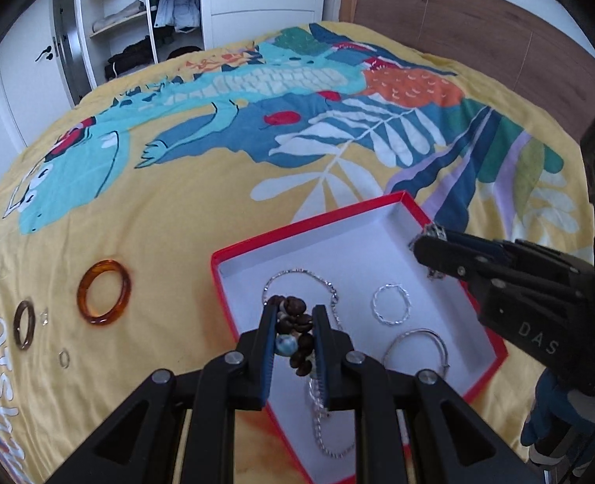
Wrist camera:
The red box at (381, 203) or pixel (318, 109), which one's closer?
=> red box at (381, 203)
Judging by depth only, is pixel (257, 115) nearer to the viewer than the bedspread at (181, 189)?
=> nope
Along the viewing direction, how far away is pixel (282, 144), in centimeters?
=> 32
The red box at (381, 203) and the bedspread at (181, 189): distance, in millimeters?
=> 231
